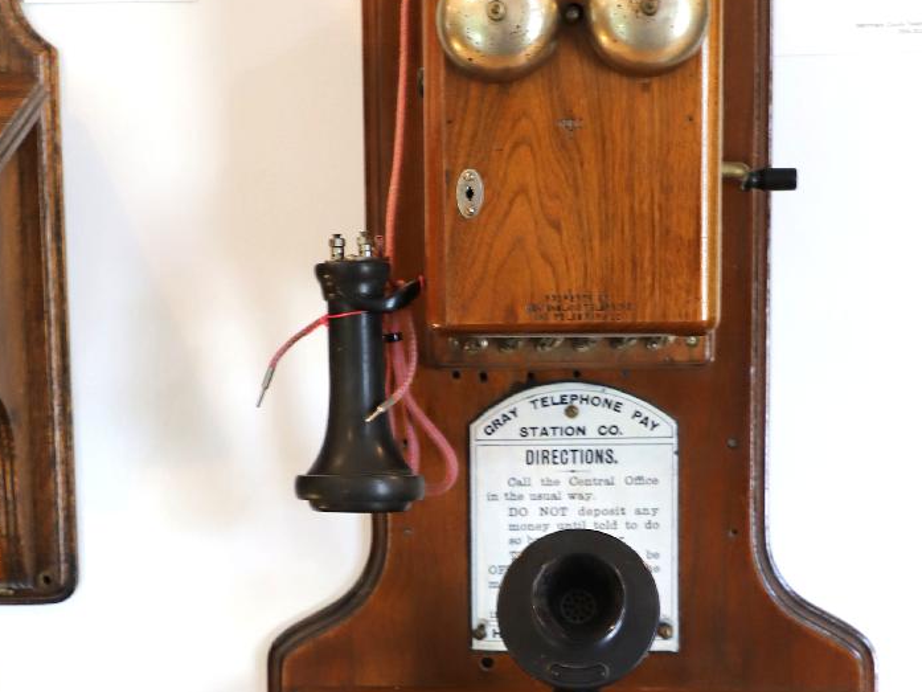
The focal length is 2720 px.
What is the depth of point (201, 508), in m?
1.696
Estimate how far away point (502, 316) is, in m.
1.465
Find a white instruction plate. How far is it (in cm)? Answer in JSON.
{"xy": [572, 487], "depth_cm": 165.2}
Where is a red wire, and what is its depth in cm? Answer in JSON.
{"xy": [410, 340], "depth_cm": 159.9}
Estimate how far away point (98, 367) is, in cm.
168.6
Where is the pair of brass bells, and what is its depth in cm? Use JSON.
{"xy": [613, 8], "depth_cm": 141.0}
